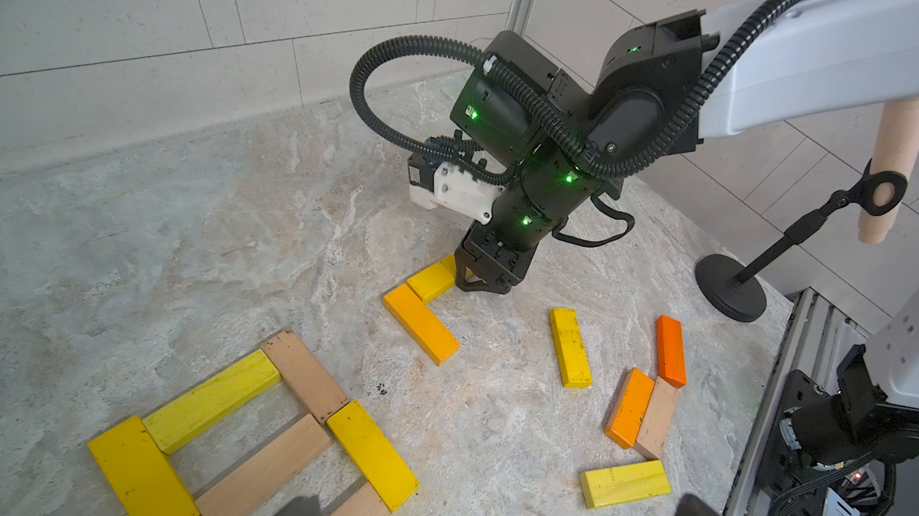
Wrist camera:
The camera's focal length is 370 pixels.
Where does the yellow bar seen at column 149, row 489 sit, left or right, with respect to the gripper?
The yellow bar seen at column 149, row 489? left.
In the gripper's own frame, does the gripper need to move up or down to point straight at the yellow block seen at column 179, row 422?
Move the gripper down.
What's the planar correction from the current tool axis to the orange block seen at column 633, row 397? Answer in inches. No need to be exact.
Move 6 in right and 7 in down.
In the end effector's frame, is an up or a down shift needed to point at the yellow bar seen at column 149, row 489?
Shift down.
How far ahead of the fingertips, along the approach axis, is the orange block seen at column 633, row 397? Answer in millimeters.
Around 253 mm to go.
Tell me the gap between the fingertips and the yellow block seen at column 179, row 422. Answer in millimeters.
I estimate 305 mm.
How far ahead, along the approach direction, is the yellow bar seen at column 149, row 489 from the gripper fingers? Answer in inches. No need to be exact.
4 in or so.
